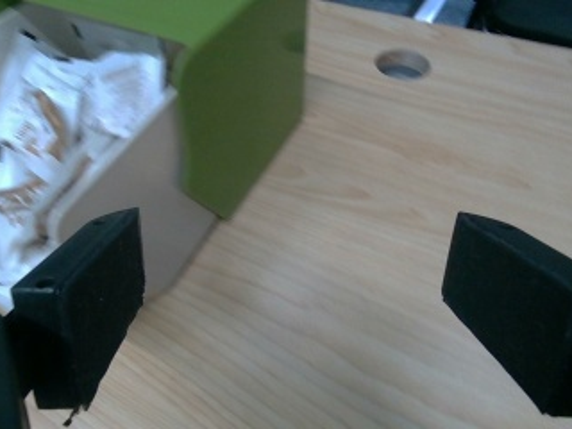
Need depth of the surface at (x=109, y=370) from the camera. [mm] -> 204 millimetres
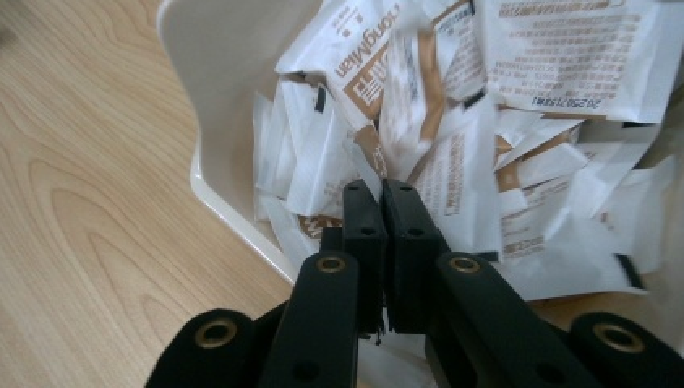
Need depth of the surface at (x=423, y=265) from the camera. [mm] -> 77 millimetres
